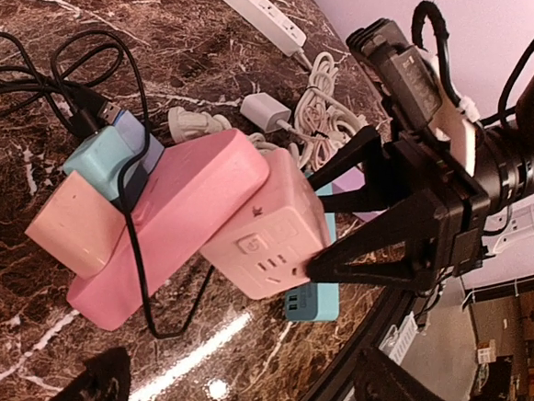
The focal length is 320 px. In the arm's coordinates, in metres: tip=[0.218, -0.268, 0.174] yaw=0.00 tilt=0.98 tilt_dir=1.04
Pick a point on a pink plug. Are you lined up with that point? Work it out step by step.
Pink plug: at (261, 249)
Going straight down, the gripper lands at: (118, 337)
Gap right in the picture ~ 0.041 m
Gap up in the picture ~ 0.053 m
Picture right, in the arm's axes = (cos(yaw), sin(yaw)) = (cos(0.00), sin(0.00)) = (1.000, 0.000)
Picture up, in the arm's axes = (-sin(yaw), cos(yaw)) = (0.000, 1.000)
Move = gap right * picture right + gap up * picture up = 0.041 * (1.000, 0.000) + 0.053 * (0.000, 1.000) = (0.041, 0.053) m
New position = tip + move = (0.218, -0.268) + (0.041, 0.053) = (0.259, -0.215) m
Distance to move = sqrt(0.041**2 + 0.053**2) = 0.067 m
Lined up (within 0.02 m)? 0.067 >= 0.02, so no
